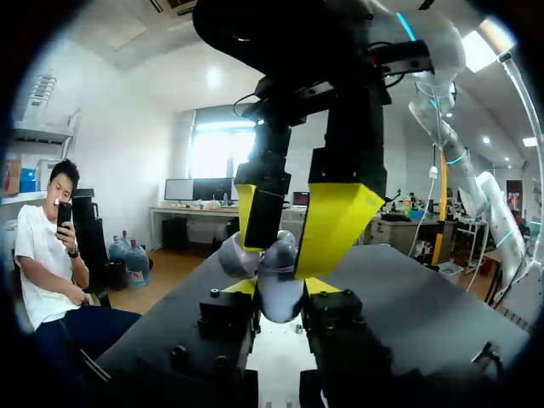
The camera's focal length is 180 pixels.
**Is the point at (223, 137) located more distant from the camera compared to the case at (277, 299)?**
Yes

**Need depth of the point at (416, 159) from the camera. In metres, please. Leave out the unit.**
2.367

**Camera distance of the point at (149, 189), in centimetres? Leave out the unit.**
218.0

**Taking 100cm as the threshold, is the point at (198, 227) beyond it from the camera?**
Yes

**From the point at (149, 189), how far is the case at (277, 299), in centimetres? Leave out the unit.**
290.9

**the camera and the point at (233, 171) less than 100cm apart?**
No

